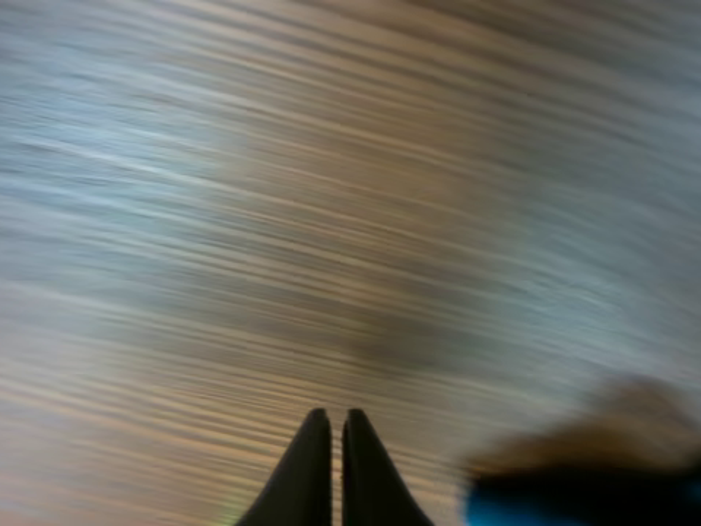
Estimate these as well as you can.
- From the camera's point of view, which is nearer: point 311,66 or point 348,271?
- Point 311,66.
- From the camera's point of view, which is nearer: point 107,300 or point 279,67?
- Point 279,67.
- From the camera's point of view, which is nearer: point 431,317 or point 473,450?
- Point 431,317.
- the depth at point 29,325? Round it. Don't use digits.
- Four inches.
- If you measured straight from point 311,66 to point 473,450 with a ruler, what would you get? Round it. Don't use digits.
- Four inches.
